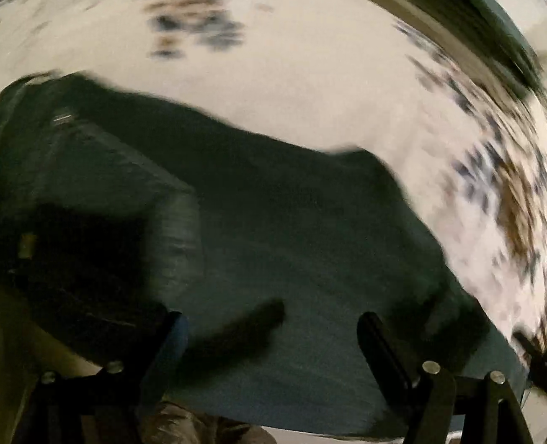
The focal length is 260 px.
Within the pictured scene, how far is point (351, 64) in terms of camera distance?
18.4cm

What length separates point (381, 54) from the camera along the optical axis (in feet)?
0.628

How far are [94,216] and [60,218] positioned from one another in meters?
0.028

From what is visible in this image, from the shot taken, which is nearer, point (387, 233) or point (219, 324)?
point (219, 324)

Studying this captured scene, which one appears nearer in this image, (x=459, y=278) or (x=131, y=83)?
(x=131, y=83)

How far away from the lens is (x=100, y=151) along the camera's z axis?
13.5 cm

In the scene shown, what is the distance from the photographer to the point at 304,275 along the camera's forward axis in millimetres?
159

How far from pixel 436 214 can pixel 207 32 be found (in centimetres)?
25.1

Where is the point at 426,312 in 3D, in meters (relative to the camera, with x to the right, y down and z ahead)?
(0.127, 0.072, 0.176)

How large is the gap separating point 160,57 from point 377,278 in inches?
9.36

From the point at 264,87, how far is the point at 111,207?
5.21 inches

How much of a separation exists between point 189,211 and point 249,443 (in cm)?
60.4

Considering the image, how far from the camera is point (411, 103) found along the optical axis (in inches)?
7.59

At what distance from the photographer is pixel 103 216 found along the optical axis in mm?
134

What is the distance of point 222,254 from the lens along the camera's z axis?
0.150 metres

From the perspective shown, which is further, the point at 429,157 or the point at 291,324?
the point at 429,157

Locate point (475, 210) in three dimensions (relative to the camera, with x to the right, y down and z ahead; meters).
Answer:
(0.207, -0.017, 0.205)

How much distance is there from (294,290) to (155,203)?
10.1 cm

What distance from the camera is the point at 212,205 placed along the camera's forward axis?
152 millimetres

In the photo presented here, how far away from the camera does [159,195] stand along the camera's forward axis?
14.4 cm

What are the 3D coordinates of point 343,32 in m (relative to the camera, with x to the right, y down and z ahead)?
(0.064, -0.178, 0.186)
